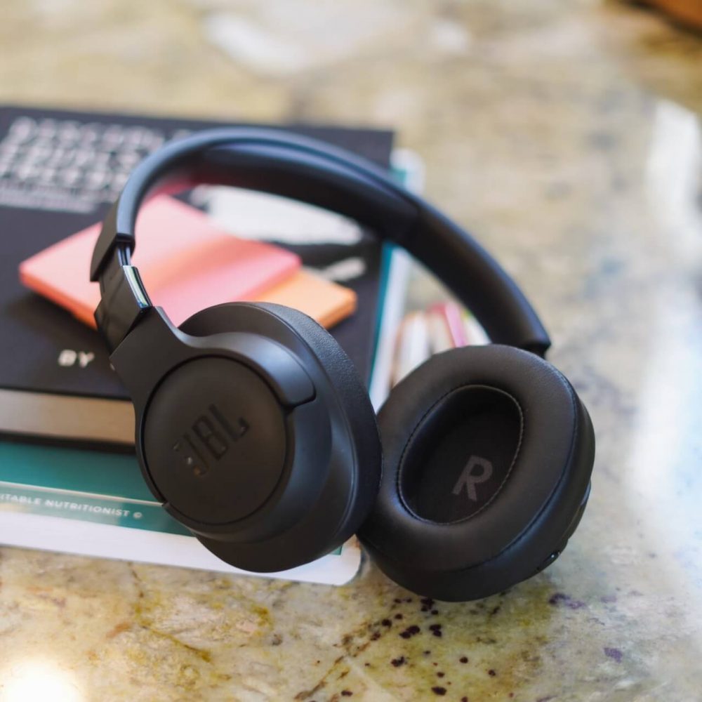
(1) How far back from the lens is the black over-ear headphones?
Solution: 37.4 centimetres
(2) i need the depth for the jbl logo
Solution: 37.8 centimetres
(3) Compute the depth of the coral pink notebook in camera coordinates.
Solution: 51.5 centimetres
